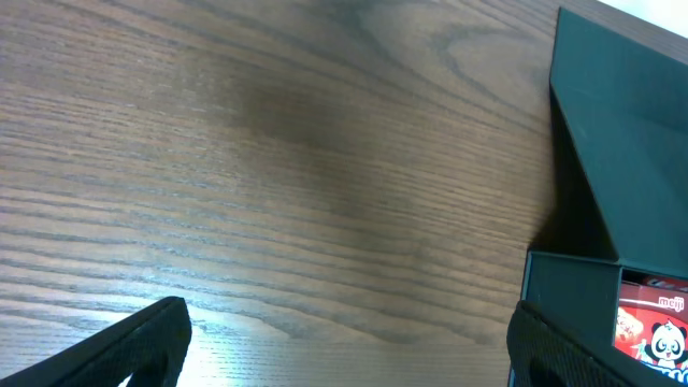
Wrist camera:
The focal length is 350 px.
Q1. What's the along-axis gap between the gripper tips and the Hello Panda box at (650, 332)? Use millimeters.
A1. Roughly 104 millimeters ahead of the tips.

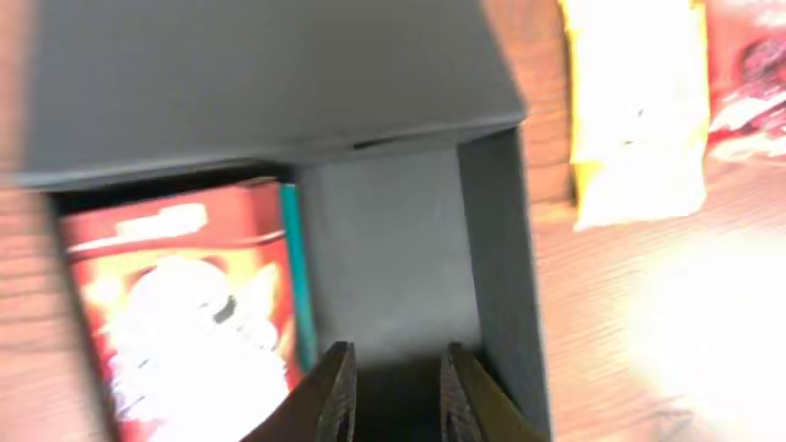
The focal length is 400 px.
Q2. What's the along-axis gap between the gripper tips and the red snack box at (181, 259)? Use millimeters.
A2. Roughly 54 millimeters ahead of the tips.

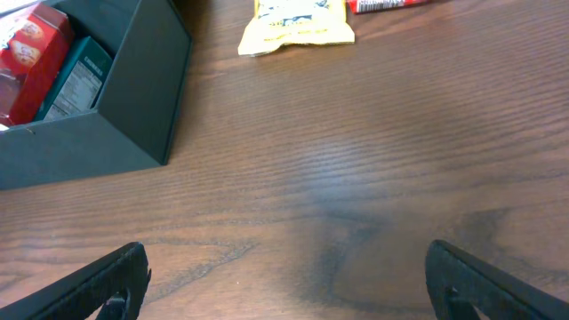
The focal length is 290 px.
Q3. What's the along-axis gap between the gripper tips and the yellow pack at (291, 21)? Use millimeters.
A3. Roughly 234 millimeters ahead of the tips.

